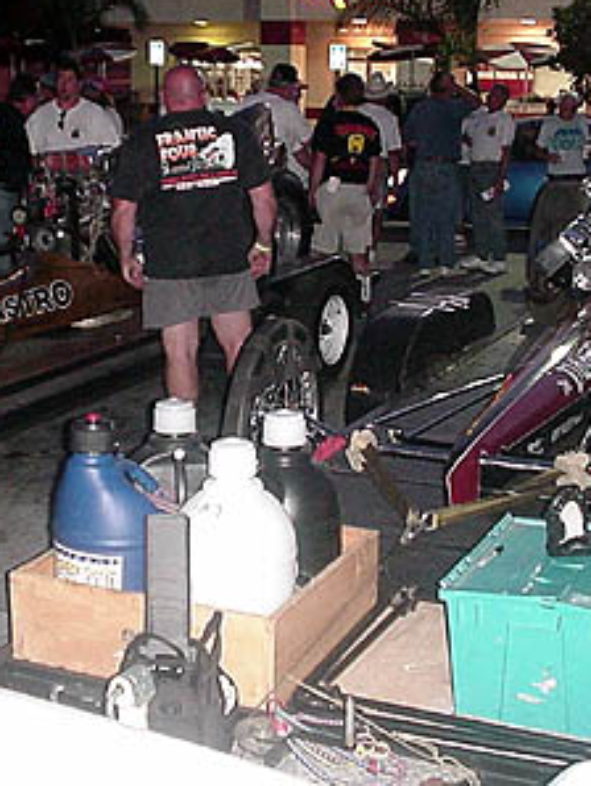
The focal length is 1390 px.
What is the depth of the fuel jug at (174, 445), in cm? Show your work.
Edges: (173, 398), (173, 501)
Real span ≈ 32.6 cm
Apparent span = 501 - 398 = 103 px
Depth = focal length * real span / apparent span = 1390 * 32.6 / 103 = 439.9 cm
